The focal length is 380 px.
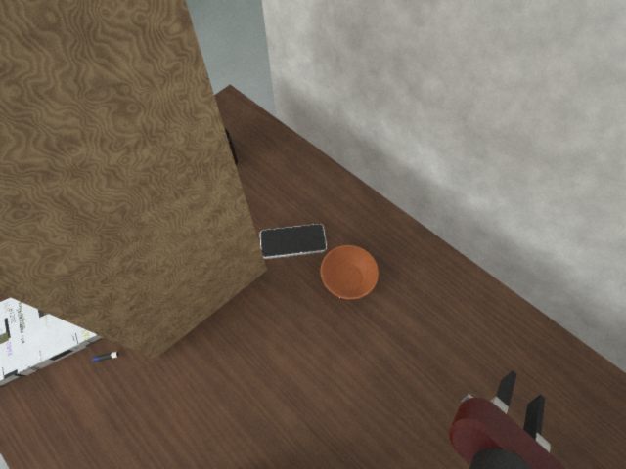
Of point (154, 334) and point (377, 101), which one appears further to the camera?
point (377, 101)

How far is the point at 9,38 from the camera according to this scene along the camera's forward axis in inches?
9.24

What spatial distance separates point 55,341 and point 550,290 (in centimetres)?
109.4

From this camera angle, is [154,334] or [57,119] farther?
[154,334]

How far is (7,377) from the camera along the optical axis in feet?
2.21

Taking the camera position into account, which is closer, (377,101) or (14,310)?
(14,310)

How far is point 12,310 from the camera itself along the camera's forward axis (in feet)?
2.39

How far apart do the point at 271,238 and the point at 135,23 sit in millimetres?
565

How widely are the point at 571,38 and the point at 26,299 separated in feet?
2.53

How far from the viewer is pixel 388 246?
81.7cm

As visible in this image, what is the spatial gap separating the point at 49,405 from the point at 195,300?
0.33m

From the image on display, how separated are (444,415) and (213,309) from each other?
46.8 centimetres

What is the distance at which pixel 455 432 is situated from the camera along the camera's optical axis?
38.8cm

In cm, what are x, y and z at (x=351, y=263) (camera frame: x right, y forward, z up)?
(8.2, 79.4, -6.1)

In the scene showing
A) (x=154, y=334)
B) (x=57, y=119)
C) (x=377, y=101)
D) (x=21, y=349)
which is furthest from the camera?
(x=377, y=101)

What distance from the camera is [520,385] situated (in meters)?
0.69

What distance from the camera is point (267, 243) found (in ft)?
2.67

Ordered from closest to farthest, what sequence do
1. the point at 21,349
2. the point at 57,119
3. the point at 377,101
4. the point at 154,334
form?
the point at 57,119 → the point at 154,334 → the point at 21,349 → the point at 377,101

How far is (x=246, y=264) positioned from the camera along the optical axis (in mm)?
704

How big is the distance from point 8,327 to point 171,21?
714 mm

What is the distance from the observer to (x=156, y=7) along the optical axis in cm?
28.2

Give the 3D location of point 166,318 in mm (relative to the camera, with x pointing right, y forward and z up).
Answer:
(-246, 631, -140)

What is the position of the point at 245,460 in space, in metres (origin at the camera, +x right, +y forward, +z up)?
(-0.115, 0.635, -0.383)
